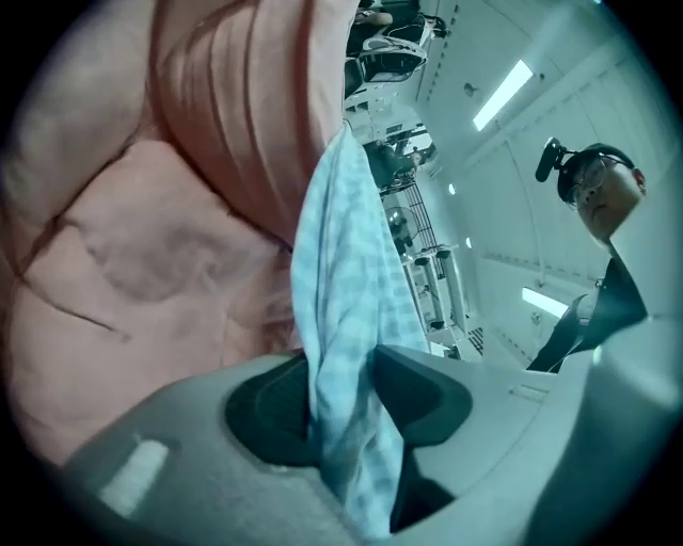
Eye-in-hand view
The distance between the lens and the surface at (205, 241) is 12 cm.
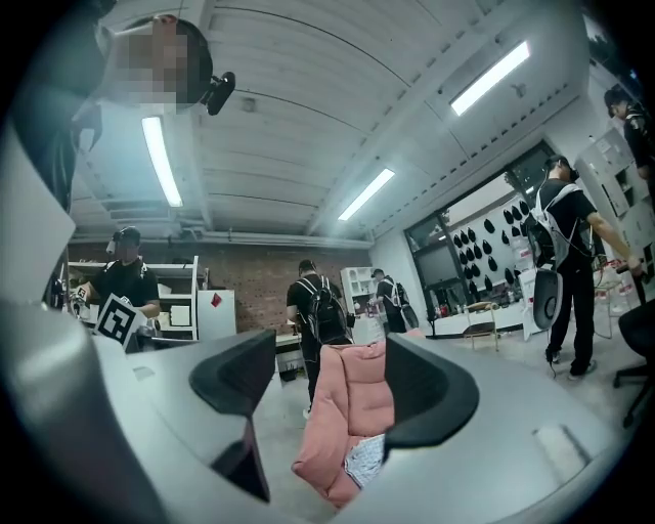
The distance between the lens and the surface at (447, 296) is 277 cm.
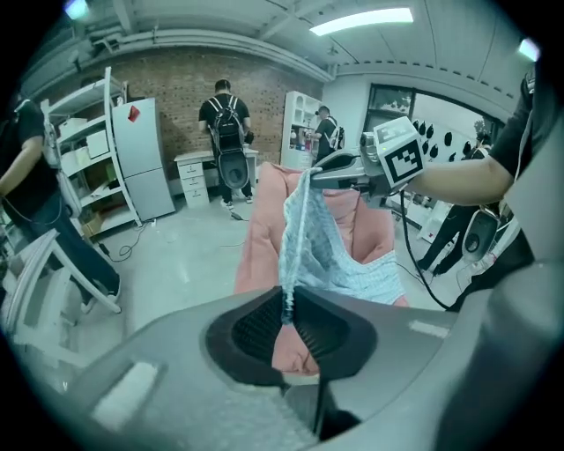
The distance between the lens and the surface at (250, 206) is 200 cm.
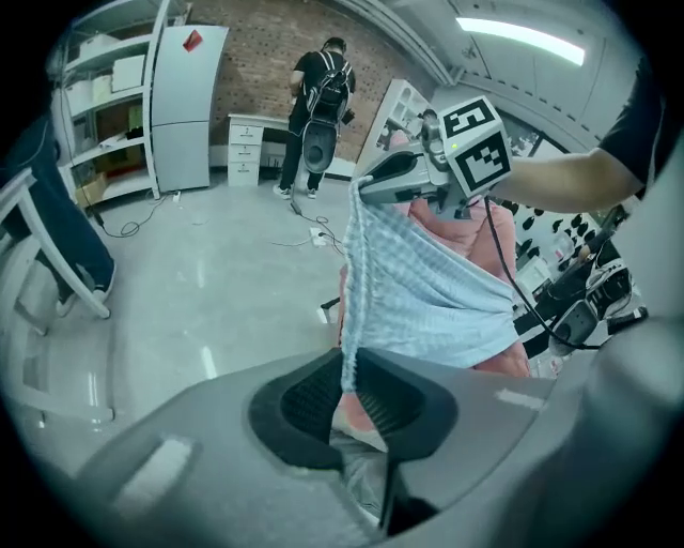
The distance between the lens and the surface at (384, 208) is 19 cm.
